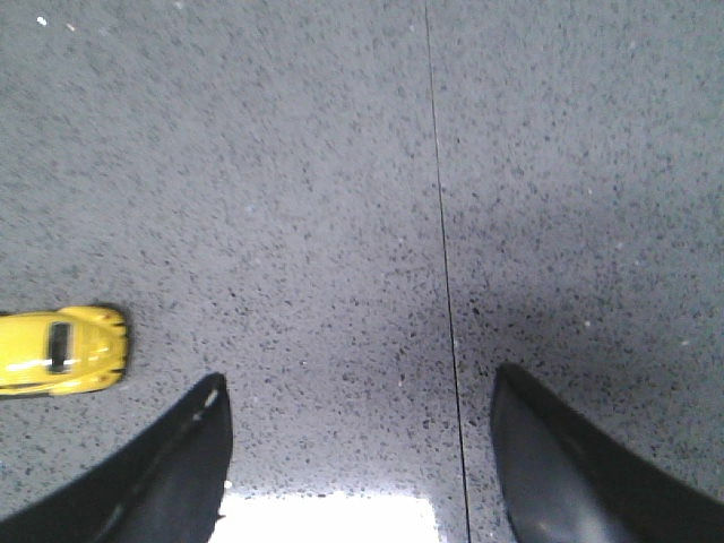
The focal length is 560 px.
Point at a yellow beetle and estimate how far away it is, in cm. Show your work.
Pixel: (69, 350)
Endpoints: (62, 309), (64, 394)
Apparent size = sqrt((64 - 62)**2 + (394 - 309)**2) = 85 px
Real size ~ 4.4 cm
Depth = focal length * real size / apparent size = 560 * 4.4 / 85 = 29.0 cm
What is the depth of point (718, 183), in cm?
28.9
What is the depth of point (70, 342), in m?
0.283
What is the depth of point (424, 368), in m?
0.288
